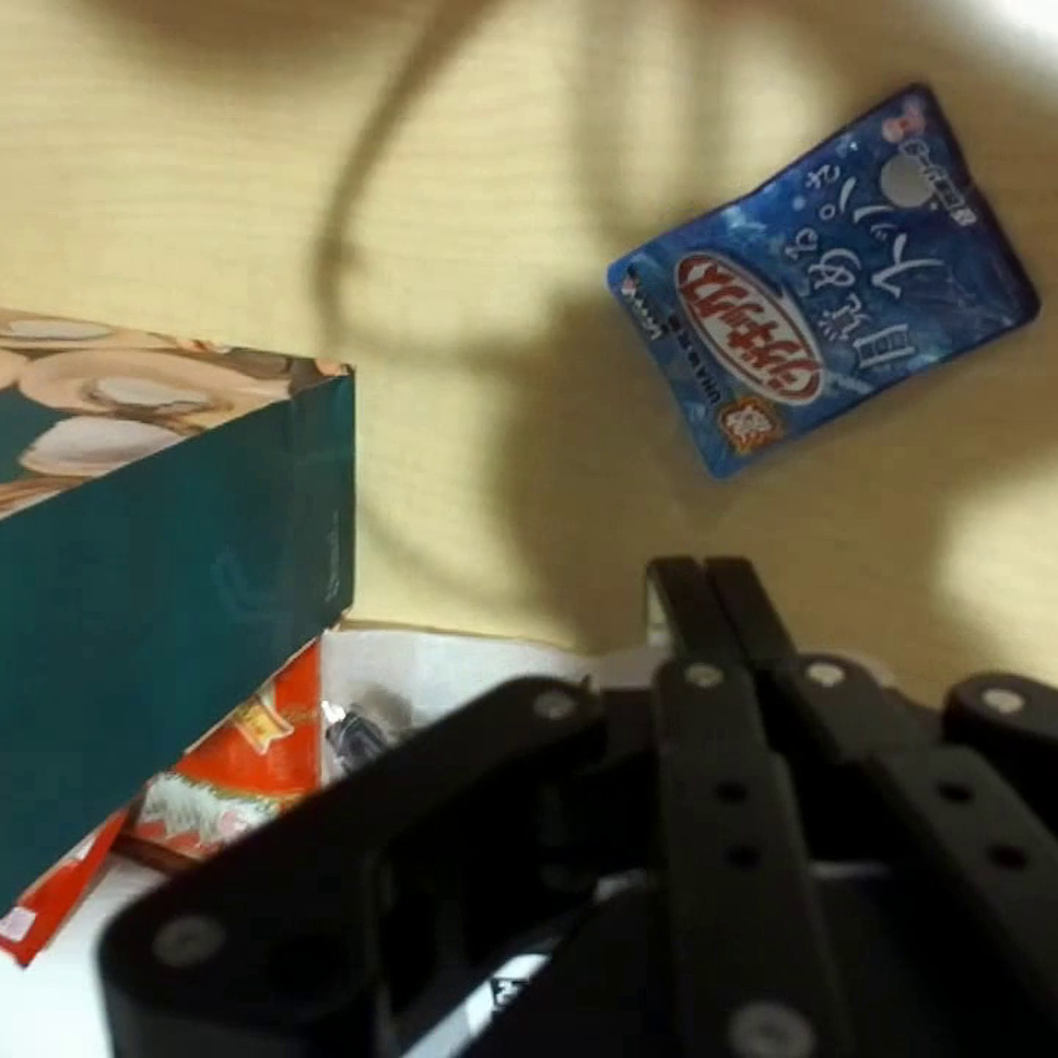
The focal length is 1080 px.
**Question:** How much is the width of the blue packet located at x=830, y=288, in cm? Roughly is fine. Leave out the unit.
**Answer:** 8

**Question:** How long is the blue packet located at x=830, y=288 from one end to the other, in cm? Roughly is fine. Leave out the unit.
**Answer:** 12

**Question:** Can you measure the green bag located at x=50, y=704 to the blue packet located at x=830, y=288, in cm? Roughly is fine. Leave out the unit.
**Answer:** 27

